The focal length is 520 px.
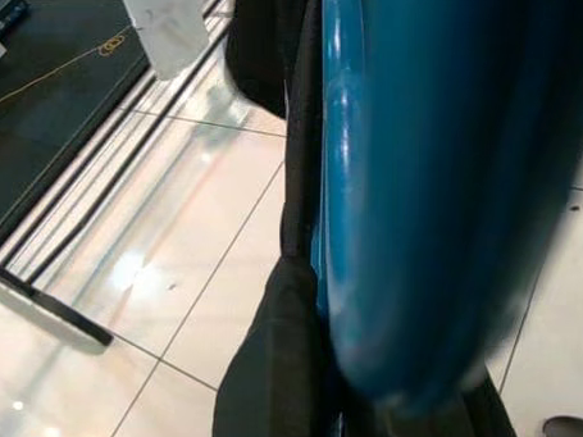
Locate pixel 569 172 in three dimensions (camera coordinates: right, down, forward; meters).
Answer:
(0.037, -0.006, 0.069)

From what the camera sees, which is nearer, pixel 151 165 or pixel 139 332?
pixel 139 332

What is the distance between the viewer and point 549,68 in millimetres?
61

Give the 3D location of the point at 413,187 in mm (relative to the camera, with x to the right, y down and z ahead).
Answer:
(15, -4, 66)

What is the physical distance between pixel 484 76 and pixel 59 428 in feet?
3.426

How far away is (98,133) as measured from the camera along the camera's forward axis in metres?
1.407

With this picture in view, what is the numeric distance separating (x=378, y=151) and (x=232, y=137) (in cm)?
118.5

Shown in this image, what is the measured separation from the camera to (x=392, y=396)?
0.253 feet

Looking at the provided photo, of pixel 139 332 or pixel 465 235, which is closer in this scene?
pixel 465 235

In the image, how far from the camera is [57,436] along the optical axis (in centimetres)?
92.0

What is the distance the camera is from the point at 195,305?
38.76 inches

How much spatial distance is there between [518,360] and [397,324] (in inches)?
29.41

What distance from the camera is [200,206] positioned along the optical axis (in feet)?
3.733

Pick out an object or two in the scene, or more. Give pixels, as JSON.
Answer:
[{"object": "blue hanger", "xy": [347, 153]}]

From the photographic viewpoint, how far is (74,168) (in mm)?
1353

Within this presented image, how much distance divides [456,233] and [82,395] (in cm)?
102.7

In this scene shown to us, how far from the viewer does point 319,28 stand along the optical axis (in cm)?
10.6

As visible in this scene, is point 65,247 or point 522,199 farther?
point 65,247
